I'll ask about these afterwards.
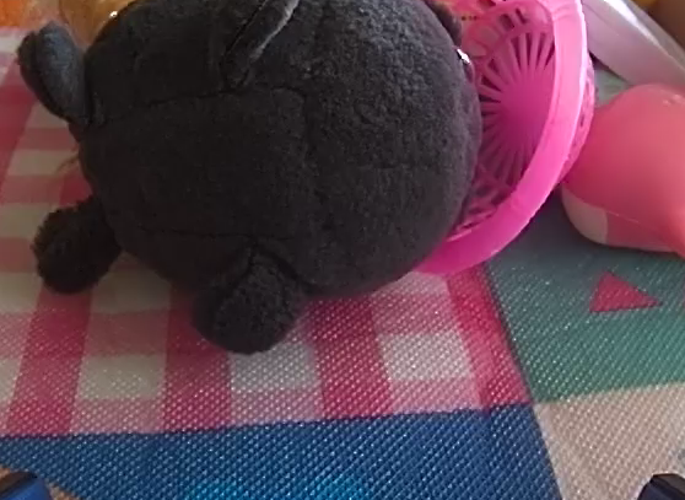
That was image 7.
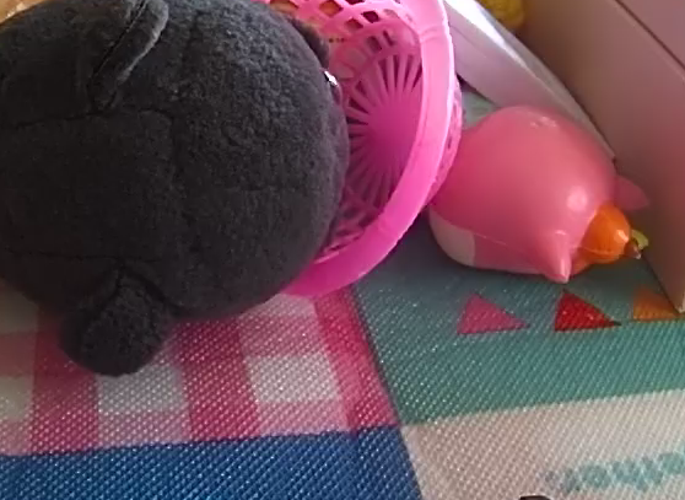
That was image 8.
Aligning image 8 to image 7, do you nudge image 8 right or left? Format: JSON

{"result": "right"}

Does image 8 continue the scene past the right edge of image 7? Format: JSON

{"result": "yes"}

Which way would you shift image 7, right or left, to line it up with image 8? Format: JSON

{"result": "left"}

